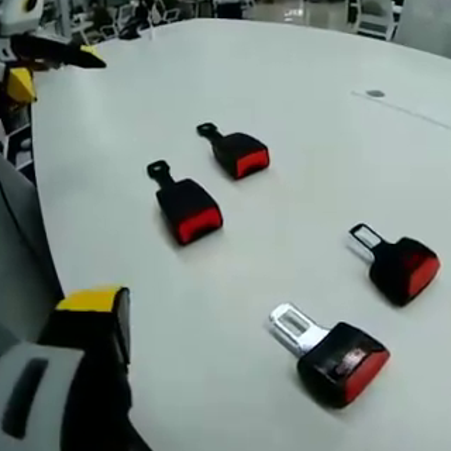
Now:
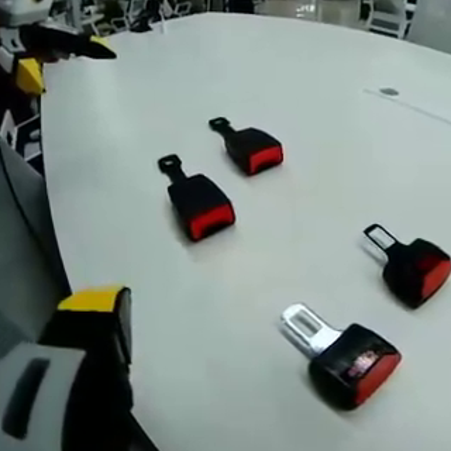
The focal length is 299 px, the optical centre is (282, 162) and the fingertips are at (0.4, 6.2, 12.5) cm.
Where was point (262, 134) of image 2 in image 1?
[249, 138]
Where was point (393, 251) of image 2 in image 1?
[380, 250]
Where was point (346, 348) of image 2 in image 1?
[333, 346]
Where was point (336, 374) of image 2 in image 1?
[324, 372]
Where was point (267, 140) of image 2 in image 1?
[253, 144]
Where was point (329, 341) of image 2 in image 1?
[316, 340]
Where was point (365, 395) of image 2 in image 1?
[355, 393]
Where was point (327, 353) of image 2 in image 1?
[315, 351]
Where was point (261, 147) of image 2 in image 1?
[248, 151]
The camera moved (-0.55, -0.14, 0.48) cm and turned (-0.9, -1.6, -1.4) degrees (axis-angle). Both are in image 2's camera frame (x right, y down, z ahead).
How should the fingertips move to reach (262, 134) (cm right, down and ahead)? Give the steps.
Same point in image 1: (249, 138)
Lens distortion: small
Corrected for the turn = (249, 138) rotated by (0.9, 1.6, 1.4) degrees = (258, 133)
Parallax in x = 258 - 262 = -4 px, too small to triangulate
Depth ≈ 36.5 cm
Right of the camera = (x - centre x) · depth / focal length = (262 - 282) · 36.5 / 299 = -2.4 cm
Down from the camera = (y - centre y) · depth / focal length = (134 - 162) · 36.5 / 299 = -3.4 cm
Offset = (right, down, depth) - fingertips = (-2.4, -3.4, 36.5) - (0.4, 6.2, 12.5) = (-2.8, -9.6, 24.0) cm
Is that point where the fingertips would close? no
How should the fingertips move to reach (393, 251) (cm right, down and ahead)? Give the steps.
Same point in image 1: (380, 250)
Lens distortion: too large to triangulate
Depth ≈ 23.1 cm
Right of the camera ≈ 9.4 cm
Down from the camera ≈ 7.5 cm
Offset = (right, down, depth) - fingertips = (9.4, 7.5, 23.1) - (0.4, 6.2, 12.5) = (9.0, 1.3, 10.6) cm
Is that point where the fingertips would close? no
